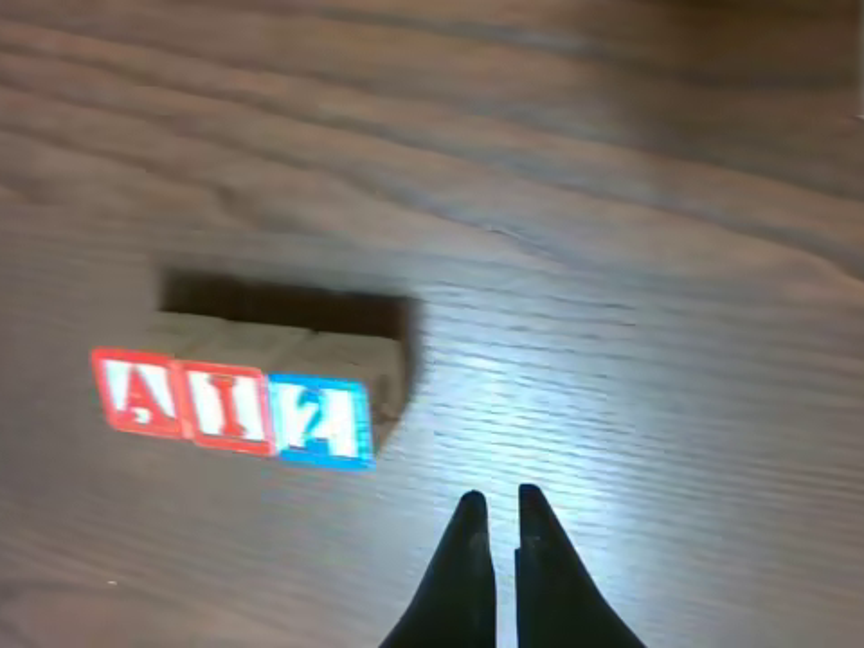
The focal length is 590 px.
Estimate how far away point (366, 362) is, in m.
0.17
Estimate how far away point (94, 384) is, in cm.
22.2
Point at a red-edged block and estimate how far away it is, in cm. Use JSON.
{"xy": [225, 387], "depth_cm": 17.0}
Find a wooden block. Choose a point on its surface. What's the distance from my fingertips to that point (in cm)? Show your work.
Where the fingertips would meet: pixel (484, 535), depth ~ 9.5 cm
Wooden block: pixel (337, 389), depth ~ 16.1 cm
Forward = object depth - fingertip depth = 16.1 - 9.5 = 6.6 cm
Right of the fingertips ~ -4.1 cm
Down from the fingertips ~ -1.6 cm
Distance = sqrt(forward**2 + right**2 + down**2) = sqrt(6.6**2 + (-4.1)**2 + (-1.6)**2) = 7.9 cm
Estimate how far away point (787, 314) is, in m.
0.16
